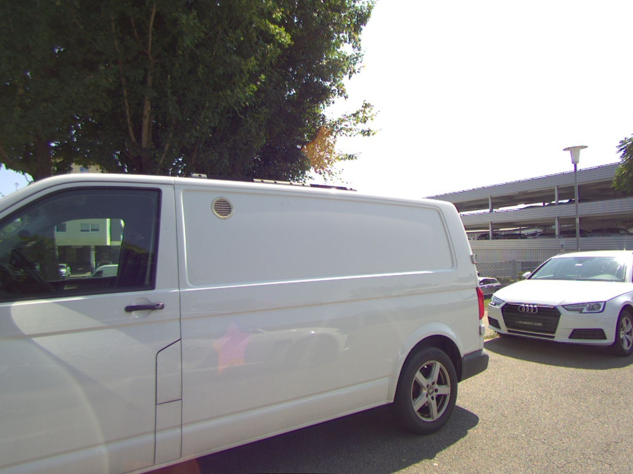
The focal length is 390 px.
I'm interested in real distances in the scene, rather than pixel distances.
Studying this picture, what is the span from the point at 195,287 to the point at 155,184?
151 inches

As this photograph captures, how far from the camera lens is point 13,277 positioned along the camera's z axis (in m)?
1.97

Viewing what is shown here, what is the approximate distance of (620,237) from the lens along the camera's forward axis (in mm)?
35461

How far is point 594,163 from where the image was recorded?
3727 centimetres

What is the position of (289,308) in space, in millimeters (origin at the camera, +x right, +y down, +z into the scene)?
(-188, 466, 2615)

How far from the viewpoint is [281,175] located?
7.80 m

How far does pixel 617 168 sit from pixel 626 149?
6.11ft

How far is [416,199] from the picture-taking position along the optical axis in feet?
196

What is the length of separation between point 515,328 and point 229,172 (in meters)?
5.28

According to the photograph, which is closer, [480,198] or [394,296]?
[394,296]

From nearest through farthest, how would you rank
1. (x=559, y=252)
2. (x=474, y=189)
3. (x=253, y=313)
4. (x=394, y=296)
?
(x=253, y=313) < (x=394, y=296) < (x=559, y=252) < (x=474, y=189)

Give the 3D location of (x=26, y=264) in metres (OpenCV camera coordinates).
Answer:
(-1.47, 0.13, 1.89)

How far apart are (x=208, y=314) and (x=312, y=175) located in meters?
5.77

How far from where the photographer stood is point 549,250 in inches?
1624

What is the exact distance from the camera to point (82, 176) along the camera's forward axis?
545 cm

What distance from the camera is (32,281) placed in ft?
6.09

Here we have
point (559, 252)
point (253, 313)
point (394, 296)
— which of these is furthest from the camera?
point (559, 252)

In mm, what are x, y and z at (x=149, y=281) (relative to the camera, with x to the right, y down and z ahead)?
(-954, 244, 2172)

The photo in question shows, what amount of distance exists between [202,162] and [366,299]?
435 centimetres

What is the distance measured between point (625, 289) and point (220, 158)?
6.56 meters

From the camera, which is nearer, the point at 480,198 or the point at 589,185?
the point at 589,185

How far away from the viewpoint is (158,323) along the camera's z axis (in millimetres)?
2148
